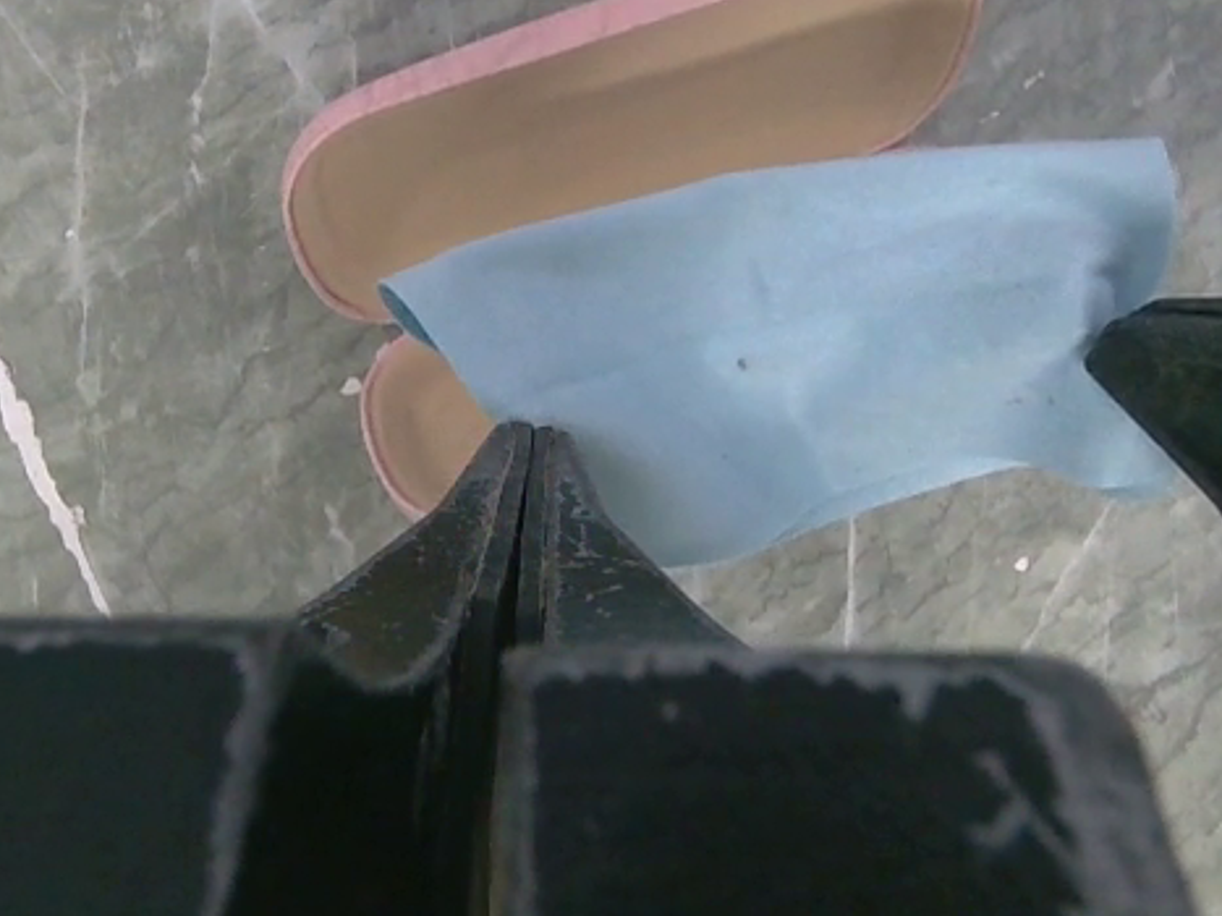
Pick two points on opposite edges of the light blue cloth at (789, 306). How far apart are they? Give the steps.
Physical size: about 6.0 cm
Edges: (769, 172), (823, 521)
Size in the image = sqrt((823 - 769)^2 + (521 - 172)^2) = 353 px
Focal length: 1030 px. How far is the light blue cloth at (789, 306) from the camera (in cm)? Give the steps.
Distance = focal length * physical size / size in the image = 1030 * 6.0 / 353 = 17.5 cm
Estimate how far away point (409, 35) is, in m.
0.242
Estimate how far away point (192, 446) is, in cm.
23.2
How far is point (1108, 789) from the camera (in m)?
0.031
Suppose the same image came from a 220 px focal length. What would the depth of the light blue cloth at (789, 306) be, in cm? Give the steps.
Distance = focal length * physical size / size in the image = 220 * 6.0 / 353 = 3.7 cm
